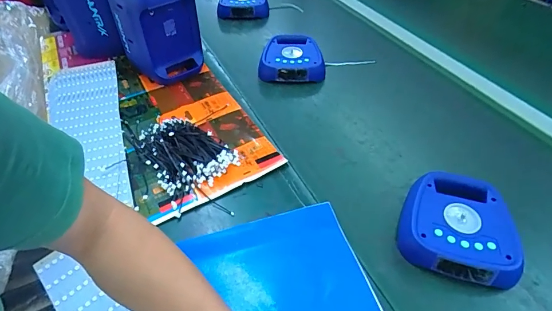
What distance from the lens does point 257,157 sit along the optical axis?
664 millimetres

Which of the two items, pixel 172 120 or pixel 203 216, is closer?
pixel 203 216

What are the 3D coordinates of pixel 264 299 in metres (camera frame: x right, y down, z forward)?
(-0.016, 0.199, 0.501)

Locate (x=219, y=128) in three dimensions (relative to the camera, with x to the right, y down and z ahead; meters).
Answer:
(-0.118, -0.058, 0.733)

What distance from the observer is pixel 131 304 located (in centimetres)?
35.9

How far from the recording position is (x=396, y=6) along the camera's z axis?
1148 millimetres

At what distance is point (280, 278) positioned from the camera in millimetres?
520

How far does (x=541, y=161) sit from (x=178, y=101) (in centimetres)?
70.7

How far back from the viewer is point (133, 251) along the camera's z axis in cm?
34.9

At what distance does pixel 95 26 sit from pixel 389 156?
0.715 metres

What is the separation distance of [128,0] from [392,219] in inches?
24.33

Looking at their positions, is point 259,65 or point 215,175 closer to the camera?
point 215,175

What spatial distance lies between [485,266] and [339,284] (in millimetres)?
197

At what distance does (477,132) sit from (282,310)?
467 mm

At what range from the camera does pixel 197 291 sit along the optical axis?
14.18 inches

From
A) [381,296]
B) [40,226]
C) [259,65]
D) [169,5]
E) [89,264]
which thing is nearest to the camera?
[40,226]

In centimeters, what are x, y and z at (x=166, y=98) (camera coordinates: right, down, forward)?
(-25.1, -13.2, 79.9)

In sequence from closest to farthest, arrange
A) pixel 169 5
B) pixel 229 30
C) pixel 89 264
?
pixel 89 264, pixel 169 5, pixel 229 30

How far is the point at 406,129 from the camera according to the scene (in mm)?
710

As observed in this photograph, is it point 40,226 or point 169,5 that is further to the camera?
point 169,5

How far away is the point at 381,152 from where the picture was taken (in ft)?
2.269

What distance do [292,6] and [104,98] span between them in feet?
2.008

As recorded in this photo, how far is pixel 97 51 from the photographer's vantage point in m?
0.849
